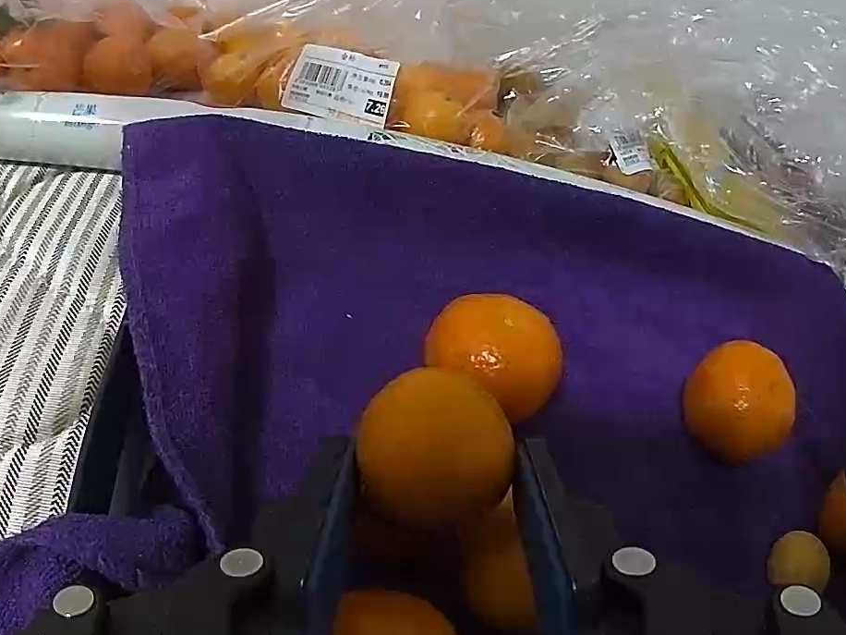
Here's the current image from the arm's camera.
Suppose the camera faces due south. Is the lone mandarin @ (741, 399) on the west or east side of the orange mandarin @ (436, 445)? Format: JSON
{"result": "west"}
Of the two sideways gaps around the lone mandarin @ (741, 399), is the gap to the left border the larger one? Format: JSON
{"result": "yes"}
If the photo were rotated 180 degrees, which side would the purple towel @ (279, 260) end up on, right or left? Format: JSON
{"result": "right"}
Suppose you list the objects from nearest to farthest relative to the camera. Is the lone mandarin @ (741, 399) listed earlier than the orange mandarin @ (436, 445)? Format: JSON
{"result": "no"}
